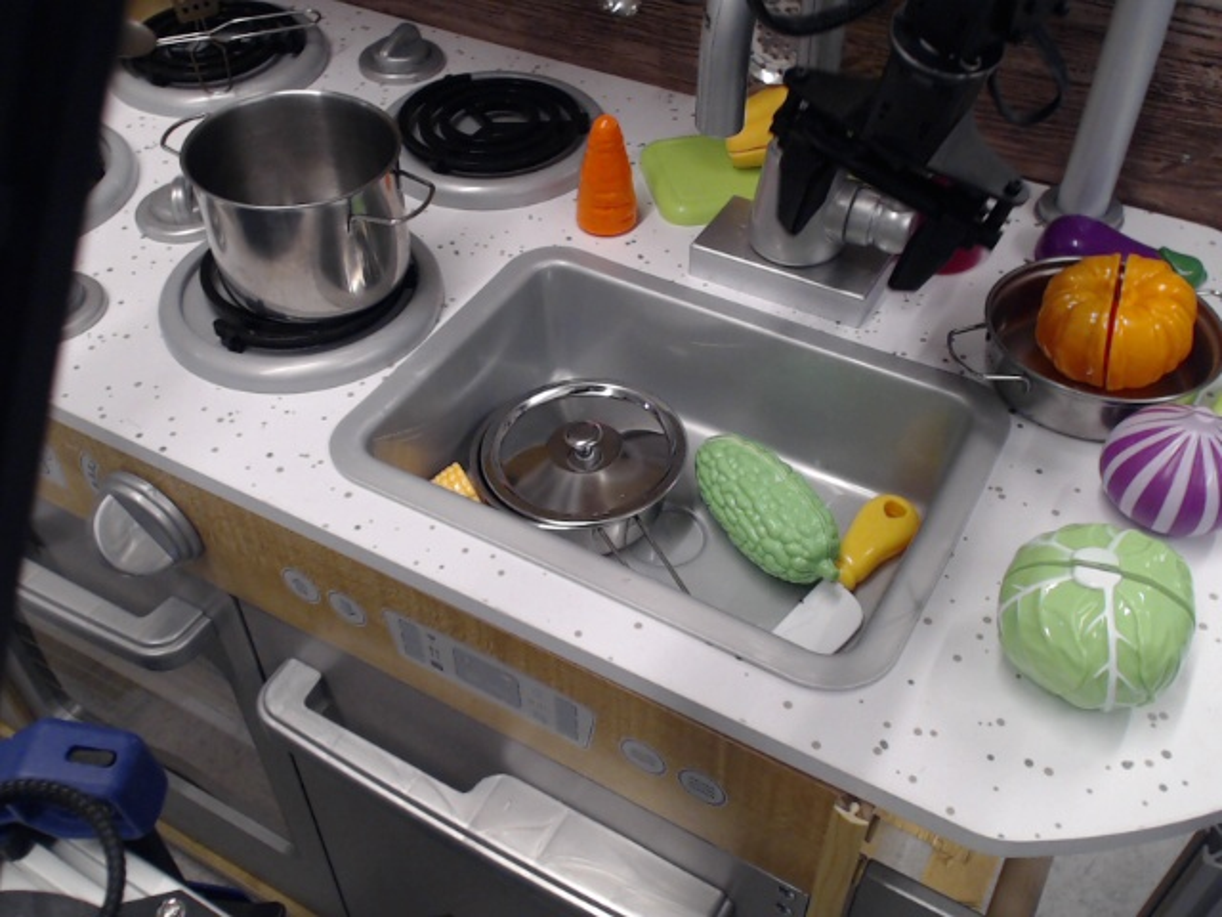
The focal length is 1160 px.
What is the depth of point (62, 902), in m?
0.266
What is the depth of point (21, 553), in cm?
17.0
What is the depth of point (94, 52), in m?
0.144
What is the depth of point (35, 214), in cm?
14.8
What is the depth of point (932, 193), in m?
0.450
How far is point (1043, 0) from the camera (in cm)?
37.9
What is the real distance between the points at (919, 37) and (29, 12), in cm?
32.7
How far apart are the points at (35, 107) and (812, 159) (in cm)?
35.6
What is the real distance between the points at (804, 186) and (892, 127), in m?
0.049
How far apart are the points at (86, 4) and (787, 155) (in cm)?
35.4
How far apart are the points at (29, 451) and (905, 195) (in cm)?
36.7
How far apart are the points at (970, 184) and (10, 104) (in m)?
0.362
